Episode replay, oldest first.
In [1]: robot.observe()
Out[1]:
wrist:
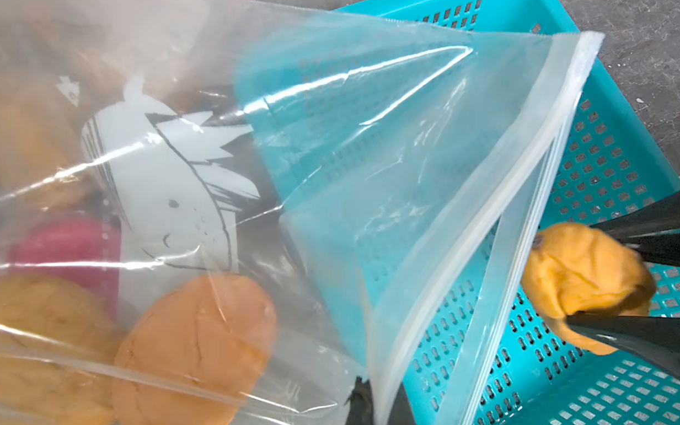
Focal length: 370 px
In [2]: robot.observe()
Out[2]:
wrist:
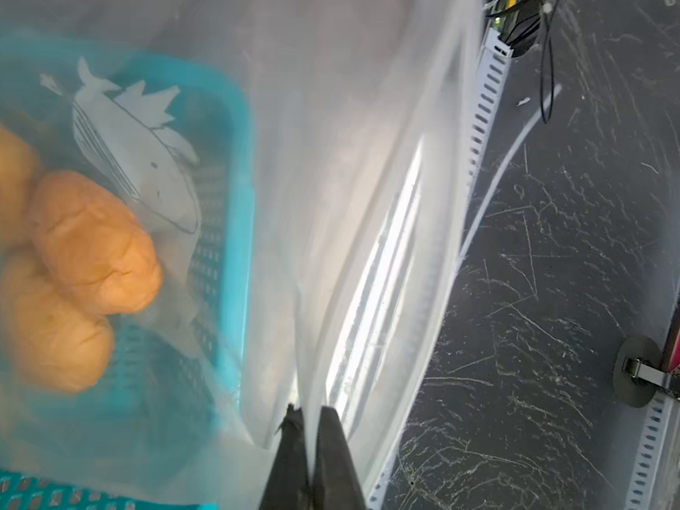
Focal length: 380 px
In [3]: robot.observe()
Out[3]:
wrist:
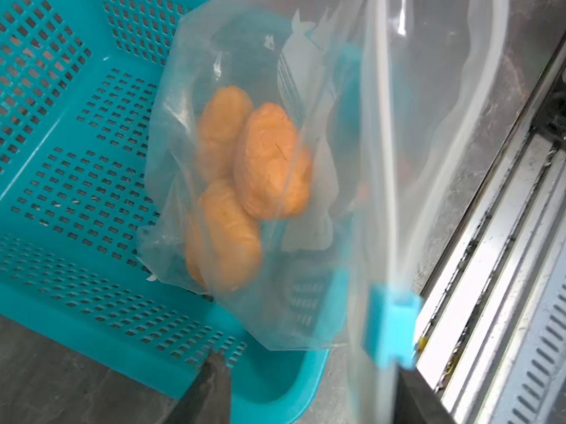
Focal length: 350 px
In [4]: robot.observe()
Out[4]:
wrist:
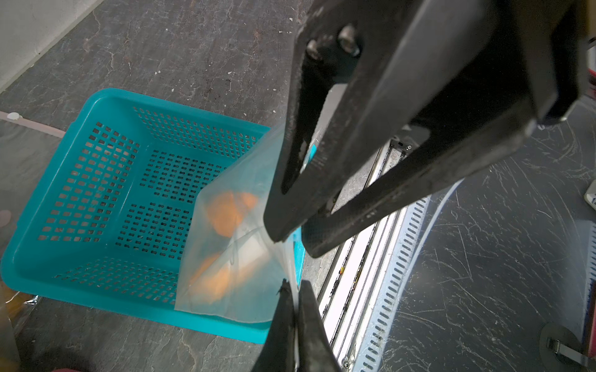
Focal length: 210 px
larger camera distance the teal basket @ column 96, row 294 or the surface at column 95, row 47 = The surface at column 95, row 47
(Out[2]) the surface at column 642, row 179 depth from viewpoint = 50.2 centimeters
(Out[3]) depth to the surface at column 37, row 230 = 32.8 centimeters
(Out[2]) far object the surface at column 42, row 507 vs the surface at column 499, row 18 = The surface at column 499, row 18
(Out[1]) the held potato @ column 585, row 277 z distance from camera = 17.6 centimeters
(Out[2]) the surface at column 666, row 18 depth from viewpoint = 49.6 centimeters
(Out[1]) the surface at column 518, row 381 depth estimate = 29.8 centimeters
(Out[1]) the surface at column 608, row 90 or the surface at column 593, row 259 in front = The surface at column 593, row 259
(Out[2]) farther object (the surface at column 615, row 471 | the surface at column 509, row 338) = The surface at column 615, row 471
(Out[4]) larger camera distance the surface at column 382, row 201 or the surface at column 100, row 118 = The surface at column 100, row 118
